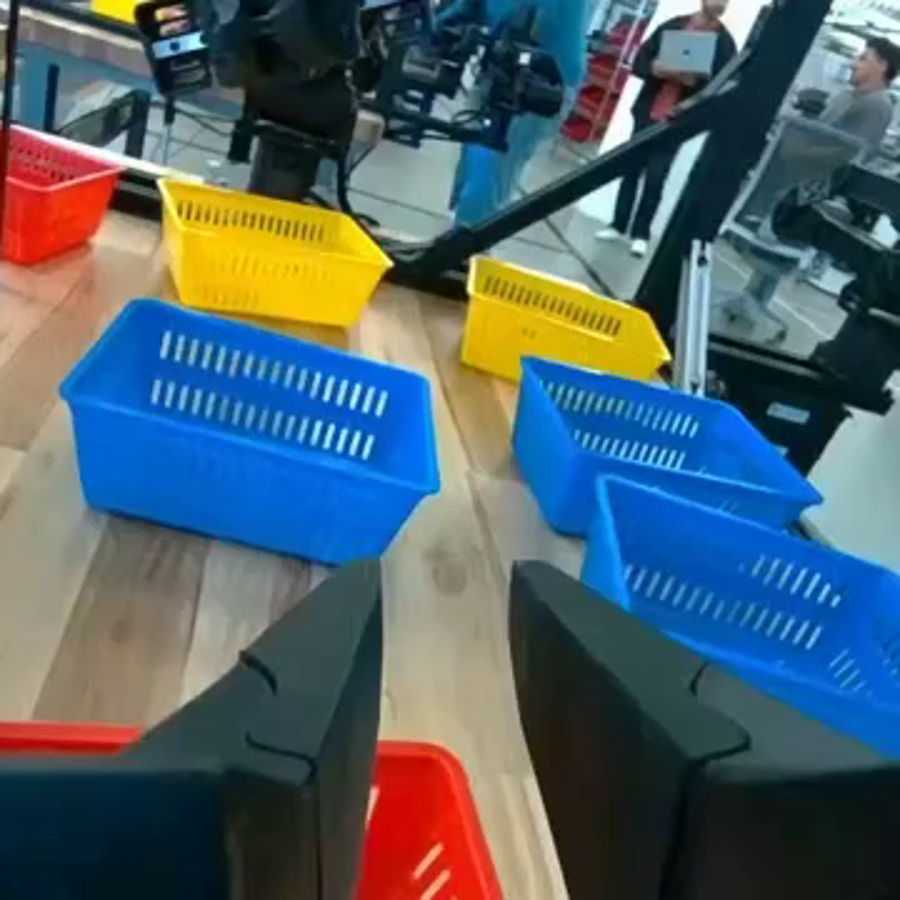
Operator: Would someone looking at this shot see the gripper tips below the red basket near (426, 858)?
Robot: no
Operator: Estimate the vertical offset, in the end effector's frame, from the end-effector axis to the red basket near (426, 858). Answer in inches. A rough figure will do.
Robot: down: 4 inches
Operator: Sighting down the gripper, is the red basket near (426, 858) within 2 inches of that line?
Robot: no
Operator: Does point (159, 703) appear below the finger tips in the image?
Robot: yes
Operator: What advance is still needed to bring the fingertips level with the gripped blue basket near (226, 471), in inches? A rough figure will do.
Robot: about 8 inches
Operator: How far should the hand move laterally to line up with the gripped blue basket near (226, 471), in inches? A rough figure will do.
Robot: left: 3 inches
